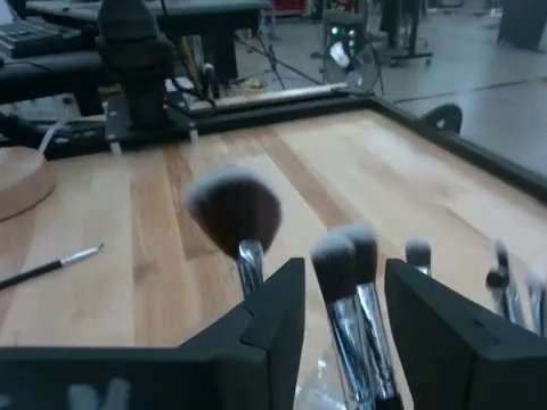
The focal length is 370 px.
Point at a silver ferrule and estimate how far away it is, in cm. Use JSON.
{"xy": [343, 311], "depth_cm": 14.8}
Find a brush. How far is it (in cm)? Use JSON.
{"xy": [231, 203], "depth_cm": 17.0}
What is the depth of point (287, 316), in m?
0.072
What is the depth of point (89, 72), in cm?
75.8
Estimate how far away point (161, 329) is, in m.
0.259
